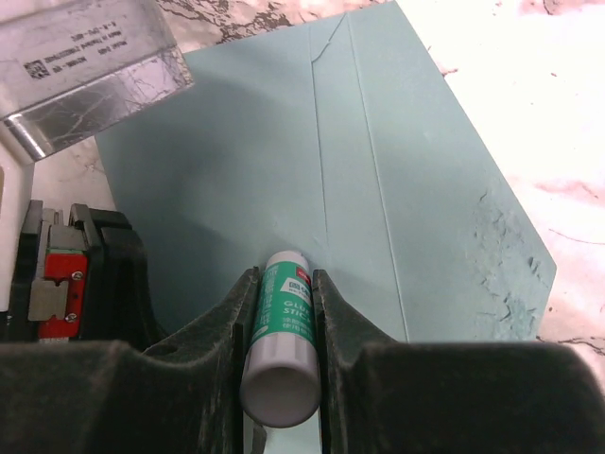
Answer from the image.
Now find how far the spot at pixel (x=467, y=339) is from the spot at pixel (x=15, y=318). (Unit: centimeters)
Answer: The distance is about 16 centimeters.
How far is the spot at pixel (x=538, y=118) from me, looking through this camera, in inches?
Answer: Around 6 inches.
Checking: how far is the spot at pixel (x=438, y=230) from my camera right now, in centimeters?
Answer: Looks like 15 centimeters.
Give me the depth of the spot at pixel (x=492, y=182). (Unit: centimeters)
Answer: Around 15 centimeters.
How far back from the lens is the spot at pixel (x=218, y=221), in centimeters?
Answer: I'd say 16 centimeters.
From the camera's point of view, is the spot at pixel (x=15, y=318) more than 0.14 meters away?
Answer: no
